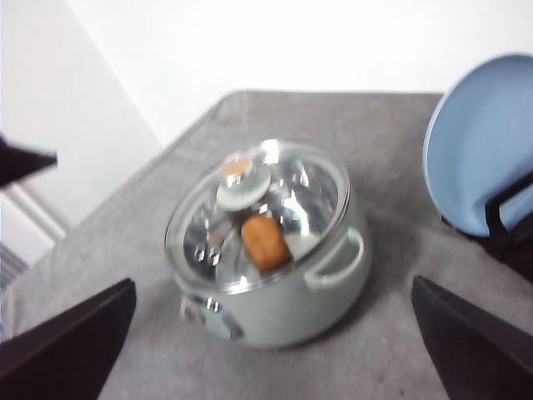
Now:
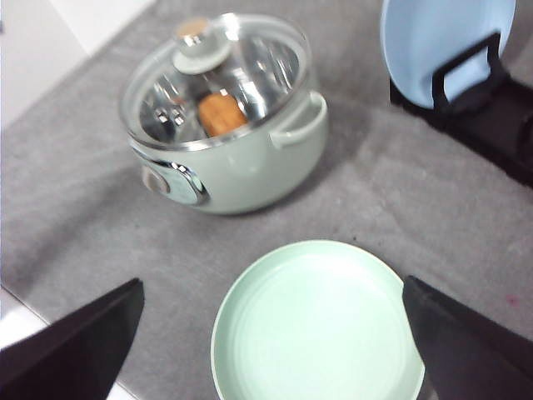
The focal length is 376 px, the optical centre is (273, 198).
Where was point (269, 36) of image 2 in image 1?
[310, 160]
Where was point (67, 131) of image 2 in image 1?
[127, 233]
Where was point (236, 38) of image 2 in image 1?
[276, 161]
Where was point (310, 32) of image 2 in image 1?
[357, 137]
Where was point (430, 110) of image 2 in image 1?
[485, 238]
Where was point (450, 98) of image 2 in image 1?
[508, 225]
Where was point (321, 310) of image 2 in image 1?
out of view
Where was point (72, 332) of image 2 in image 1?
on the gripper
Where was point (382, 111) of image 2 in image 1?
[433, 231]
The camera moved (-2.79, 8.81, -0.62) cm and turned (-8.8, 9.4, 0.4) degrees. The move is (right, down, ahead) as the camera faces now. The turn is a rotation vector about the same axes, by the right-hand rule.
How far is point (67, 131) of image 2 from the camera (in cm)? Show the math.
Same point in image 1: (127, 233)
Lens distortion: small
Corrected for the turn = (127, 233) rotated by (8.8, -9.4, -0.4) degrees = (51, 177)
Shift in y = 177 - 131 = 46 px
Pixels from centre = 177 - 198 = -21 px
Depth = (focal length * move down - pixels from centre * move ahead) / shift = (376 * 8.81 - (-21) * (-0.62)) / 46 = (3312.56 - 13.02) / 46 = 3299.54 / 46 = 71.7 cm
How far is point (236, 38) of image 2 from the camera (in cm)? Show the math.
Same point in image 1: (276, 161)
Lens distortion: small
Corrected for the turn = (276, 161) rotated by (8.8, -9.4, -0.4) degrees = (212, 101)
Shift in y = 101 - 38 = 63 px
Pixels from centre = 101 - 198 = -97 px
Depth = (focal length * move down - pixels from centre * move ahead) / shift = (376 * 8.81 - (-97) * (-0.62)) / 63 = (3312.56 - 60.14) / 63 = 3252.42 / 63 = 51.6 cm
